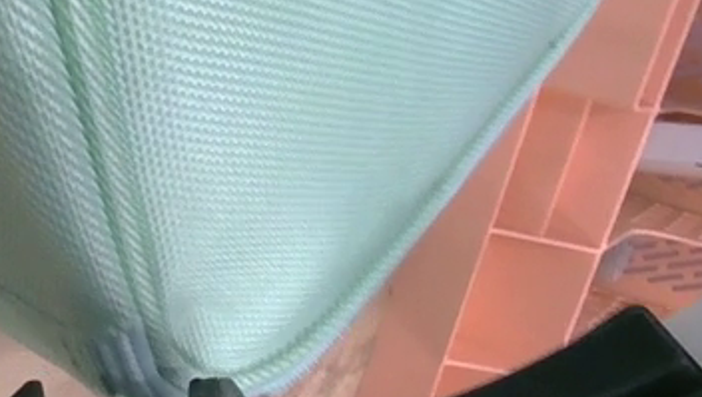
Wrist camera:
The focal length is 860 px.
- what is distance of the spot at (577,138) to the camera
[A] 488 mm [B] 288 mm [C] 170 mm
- A
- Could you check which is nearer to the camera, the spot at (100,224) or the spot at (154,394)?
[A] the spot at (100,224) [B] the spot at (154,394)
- A
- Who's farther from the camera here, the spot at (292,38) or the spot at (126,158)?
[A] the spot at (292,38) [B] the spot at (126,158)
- A
